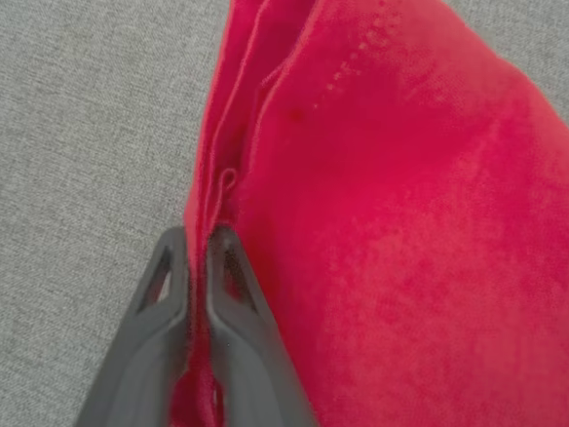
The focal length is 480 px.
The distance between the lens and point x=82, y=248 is 15.1 centimeters.
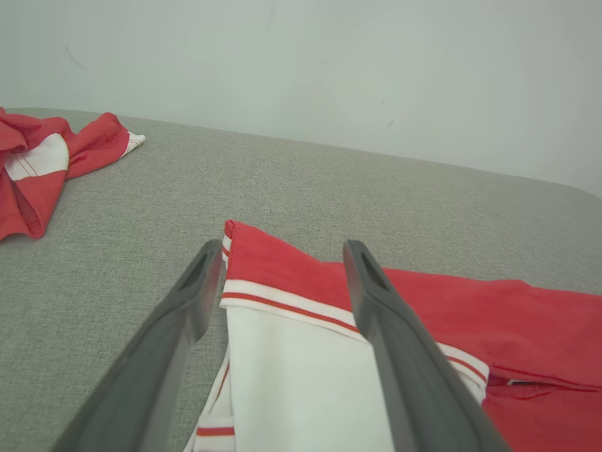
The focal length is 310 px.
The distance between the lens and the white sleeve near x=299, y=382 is 16.5 centimeters.
